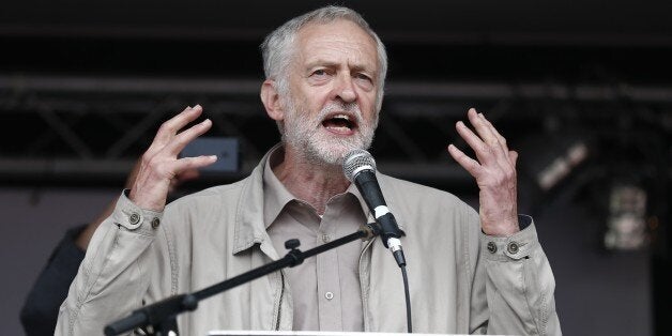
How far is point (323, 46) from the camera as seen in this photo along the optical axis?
20.9 ft

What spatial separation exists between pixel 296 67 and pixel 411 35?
7.28m

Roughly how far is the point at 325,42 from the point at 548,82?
695 centimetres

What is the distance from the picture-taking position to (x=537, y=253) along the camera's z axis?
543 centimetres

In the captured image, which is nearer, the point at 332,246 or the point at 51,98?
the point at 332,246

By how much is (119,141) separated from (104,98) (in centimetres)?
77

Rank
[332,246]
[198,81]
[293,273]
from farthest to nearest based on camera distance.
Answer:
[198,81], [293,273], [332,246]

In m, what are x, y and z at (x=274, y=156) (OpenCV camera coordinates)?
(-0.18, -0.03, 6.63)

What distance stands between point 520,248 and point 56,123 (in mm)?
8426

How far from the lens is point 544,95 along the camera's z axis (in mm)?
13187

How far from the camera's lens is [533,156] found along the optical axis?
13016 millimetres

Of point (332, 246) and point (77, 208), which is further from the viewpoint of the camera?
point (77, 208)

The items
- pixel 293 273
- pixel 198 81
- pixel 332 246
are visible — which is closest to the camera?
pixel 332 246

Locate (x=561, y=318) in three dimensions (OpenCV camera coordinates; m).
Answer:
(1.41, 0.94, 14.23)

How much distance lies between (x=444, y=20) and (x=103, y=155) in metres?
2.38

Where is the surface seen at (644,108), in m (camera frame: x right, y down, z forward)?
(1.83, -0.35, 13.45)

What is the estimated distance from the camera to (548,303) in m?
5.45

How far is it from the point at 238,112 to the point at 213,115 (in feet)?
0.78

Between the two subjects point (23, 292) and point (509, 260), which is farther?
point (23, 292)

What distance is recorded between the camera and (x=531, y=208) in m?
13.7

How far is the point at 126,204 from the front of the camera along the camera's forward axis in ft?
17.4

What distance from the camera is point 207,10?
508 inches

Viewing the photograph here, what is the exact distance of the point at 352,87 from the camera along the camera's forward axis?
242 inches
